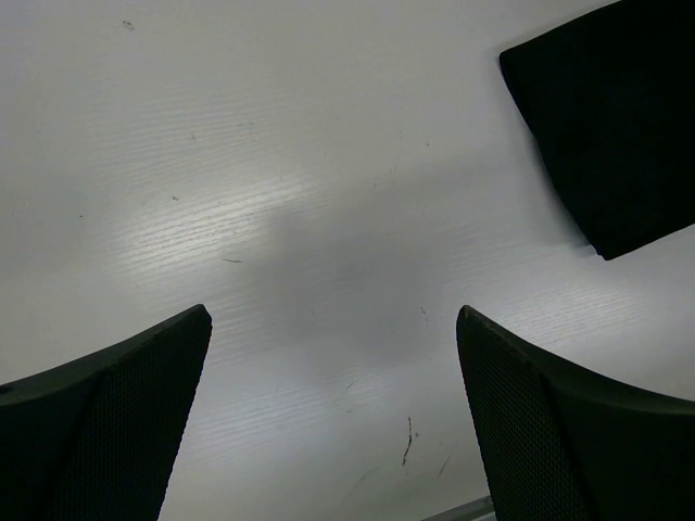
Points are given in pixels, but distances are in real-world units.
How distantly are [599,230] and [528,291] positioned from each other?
2.85 inches

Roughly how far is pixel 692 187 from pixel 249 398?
1.263 feet

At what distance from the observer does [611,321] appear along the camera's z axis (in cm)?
35.4

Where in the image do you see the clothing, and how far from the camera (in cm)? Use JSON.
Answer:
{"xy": [614, 119], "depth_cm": 32.3}

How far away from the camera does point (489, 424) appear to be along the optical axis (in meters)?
0.113

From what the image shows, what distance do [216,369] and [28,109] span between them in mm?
211

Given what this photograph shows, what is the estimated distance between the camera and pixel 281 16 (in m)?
0.291

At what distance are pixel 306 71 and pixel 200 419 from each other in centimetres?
25.9

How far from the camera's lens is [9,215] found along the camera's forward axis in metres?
0.275

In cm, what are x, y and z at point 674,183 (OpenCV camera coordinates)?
(26.0, -6.4, 33.6)

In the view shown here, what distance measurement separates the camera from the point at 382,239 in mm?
316

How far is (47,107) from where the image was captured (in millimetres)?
273

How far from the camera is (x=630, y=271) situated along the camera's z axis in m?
0.352

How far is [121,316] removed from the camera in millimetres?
292

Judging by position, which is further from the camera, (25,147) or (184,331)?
(25,147)

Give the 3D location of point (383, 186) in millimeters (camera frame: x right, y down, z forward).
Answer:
(27, -57, 313)

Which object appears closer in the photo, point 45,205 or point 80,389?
point 80,389

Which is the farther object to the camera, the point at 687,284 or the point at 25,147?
the point at 687,284
